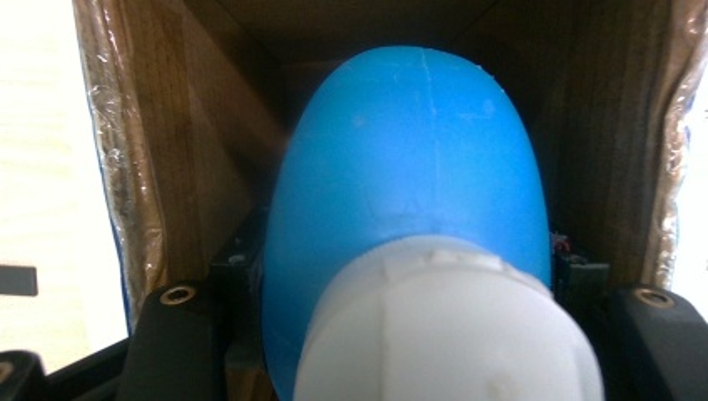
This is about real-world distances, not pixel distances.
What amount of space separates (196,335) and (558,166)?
0.083 metres

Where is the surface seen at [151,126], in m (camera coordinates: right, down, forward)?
(-0.038, -0.014, 0.067)

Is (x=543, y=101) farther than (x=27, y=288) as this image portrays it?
No

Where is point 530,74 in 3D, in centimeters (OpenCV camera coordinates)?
(5.0, -3.6, 10.3)

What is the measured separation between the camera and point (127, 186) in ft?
0.203

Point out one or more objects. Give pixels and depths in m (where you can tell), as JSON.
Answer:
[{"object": "cardboard box", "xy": [207, 126]}, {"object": "blue bottle", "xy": [409, 167], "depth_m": 0.074}, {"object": "white cap", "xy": [451, 326]}]

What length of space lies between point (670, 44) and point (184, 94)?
0.310 ft

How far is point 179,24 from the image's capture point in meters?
0.080

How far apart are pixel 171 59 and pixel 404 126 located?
0.168ft

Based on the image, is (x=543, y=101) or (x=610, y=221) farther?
(x=543, y=101)

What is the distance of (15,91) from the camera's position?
230mm

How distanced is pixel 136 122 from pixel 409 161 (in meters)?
0.050

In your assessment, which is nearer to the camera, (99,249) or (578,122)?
(578,122)

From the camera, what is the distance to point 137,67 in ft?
0.206

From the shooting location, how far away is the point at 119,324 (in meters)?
0.250

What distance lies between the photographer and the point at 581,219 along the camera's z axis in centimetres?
7.6

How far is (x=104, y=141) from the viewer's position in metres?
0.059

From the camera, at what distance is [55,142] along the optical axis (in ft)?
0.770
